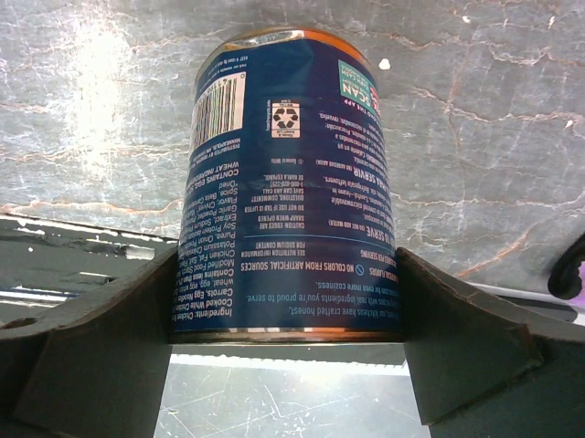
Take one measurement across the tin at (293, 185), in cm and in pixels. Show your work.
True size ≈ 7.3 cm
Edges: (186, 185), (388, 185)
Apparent size = 388 − 186 = 202 px
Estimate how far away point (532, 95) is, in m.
0.248
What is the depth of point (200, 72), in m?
0.146
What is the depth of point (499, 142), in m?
0.263
